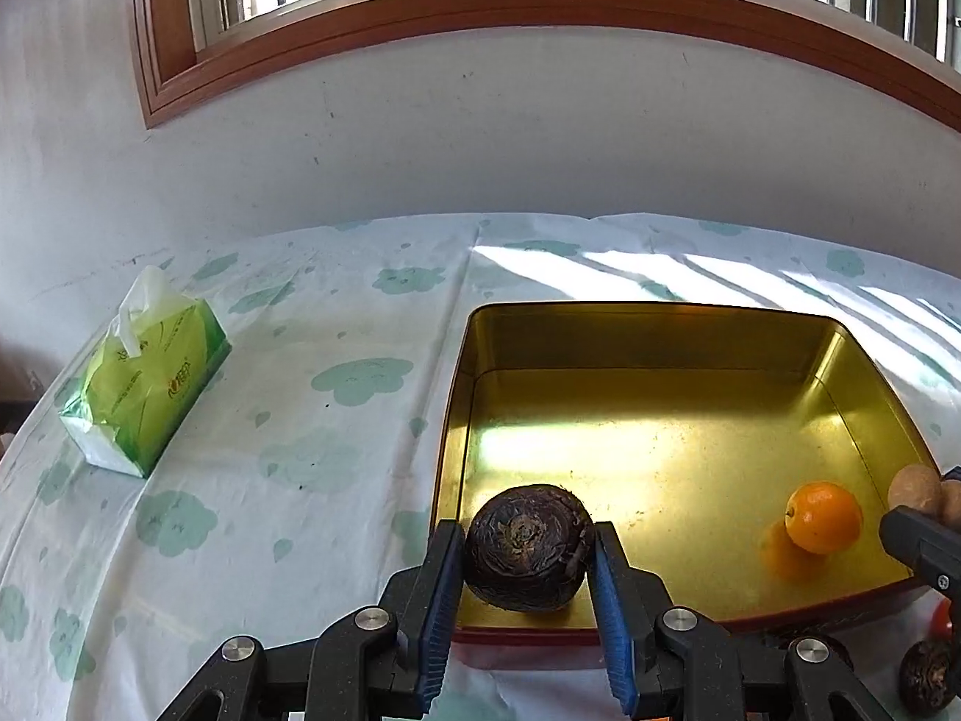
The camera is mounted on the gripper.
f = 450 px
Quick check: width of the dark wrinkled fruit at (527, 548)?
Roughly 3.1 cm
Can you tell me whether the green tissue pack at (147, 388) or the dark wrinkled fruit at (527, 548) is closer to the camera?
The dark wrinkled fruit
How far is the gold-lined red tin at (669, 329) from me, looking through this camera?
Roughly 25.3 cm
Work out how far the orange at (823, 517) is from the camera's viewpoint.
Roughly 16.6 cm
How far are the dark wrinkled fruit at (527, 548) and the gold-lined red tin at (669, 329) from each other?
Roughly 18.7 cm
